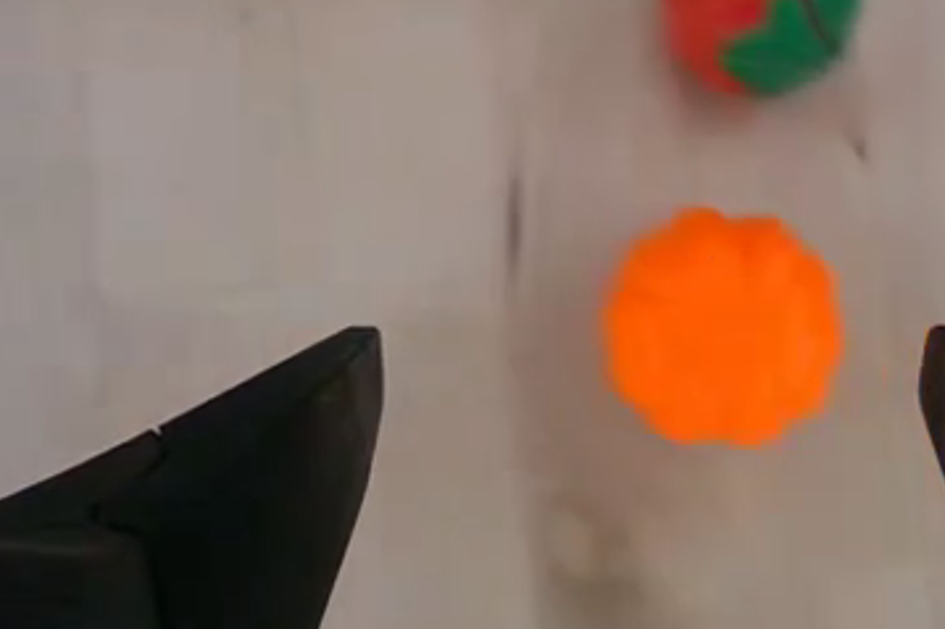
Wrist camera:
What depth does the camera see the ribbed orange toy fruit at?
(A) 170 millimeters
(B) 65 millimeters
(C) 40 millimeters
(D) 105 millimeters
A
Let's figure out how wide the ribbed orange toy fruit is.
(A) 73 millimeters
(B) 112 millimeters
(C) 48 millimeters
C
